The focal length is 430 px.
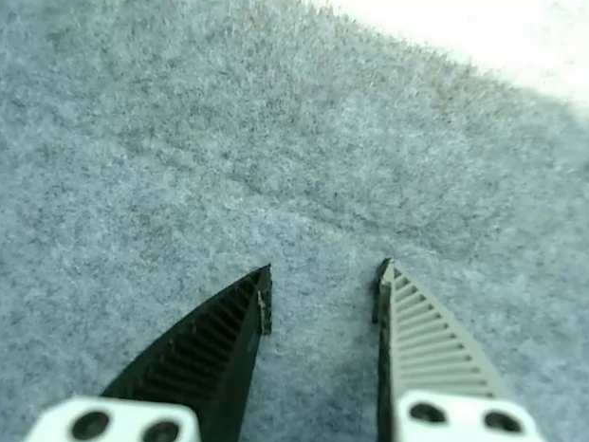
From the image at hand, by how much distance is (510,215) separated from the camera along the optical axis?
0.380ft

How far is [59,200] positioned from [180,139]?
0.042m

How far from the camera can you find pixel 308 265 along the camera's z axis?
0.123m

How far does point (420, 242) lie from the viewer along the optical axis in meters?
0.119

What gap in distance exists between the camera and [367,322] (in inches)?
4.83

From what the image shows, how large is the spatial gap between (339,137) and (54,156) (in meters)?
0.084

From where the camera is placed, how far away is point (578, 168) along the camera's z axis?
0.113 metres

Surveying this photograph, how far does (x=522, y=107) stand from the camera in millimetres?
113

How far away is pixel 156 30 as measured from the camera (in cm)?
12.1

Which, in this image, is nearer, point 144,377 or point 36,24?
point 144,377

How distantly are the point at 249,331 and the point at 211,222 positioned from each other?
3.5 centimetres

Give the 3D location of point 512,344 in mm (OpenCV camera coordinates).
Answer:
(60, 34, 119)

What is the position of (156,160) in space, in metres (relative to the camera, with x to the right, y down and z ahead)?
(-0.040, -0.017, 0.124)

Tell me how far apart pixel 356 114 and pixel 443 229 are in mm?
40

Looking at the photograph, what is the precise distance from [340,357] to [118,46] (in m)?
0.109

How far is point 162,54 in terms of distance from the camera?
0.121 meters

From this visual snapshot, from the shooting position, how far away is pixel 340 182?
0.119 metres

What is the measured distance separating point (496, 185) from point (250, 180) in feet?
0.220

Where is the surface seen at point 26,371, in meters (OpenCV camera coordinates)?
(-0.085, 0.047, 0.135)

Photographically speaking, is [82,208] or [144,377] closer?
[144,377]
